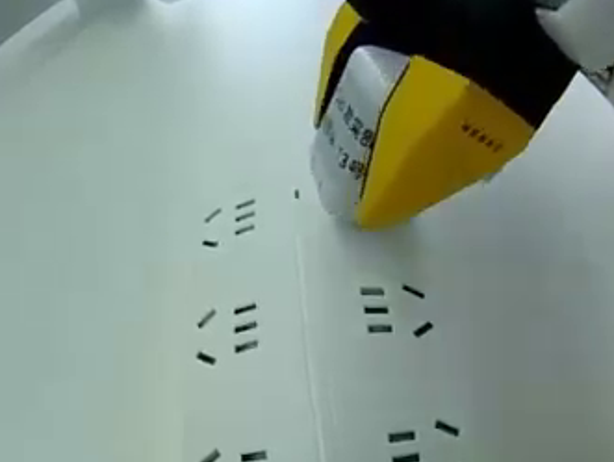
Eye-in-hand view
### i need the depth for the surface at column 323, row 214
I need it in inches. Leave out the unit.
5.4

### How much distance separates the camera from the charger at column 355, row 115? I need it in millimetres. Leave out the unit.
100

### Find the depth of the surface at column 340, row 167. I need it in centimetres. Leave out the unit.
10.9

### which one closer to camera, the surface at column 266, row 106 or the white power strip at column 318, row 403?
white power strip at column 318, row 403

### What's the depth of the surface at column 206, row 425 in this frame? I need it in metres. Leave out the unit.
0.097

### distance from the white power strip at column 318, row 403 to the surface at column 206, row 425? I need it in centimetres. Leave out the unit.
3.3

